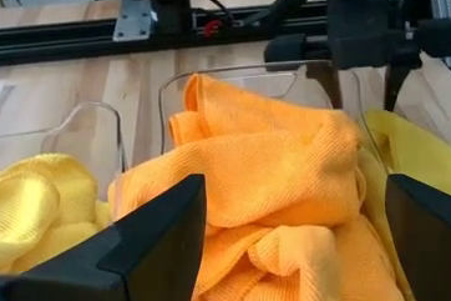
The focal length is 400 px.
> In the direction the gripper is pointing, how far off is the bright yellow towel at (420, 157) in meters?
0.247 m
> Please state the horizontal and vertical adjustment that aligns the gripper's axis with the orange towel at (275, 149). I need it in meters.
0.001 m to the left, then 0.054 m down
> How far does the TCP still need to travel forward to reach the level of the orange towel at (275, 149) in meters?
0.148 m
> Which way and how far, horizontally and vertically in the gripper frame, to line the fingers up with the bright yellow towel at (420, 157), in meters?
0.138 m to the right, then 0.107 m down
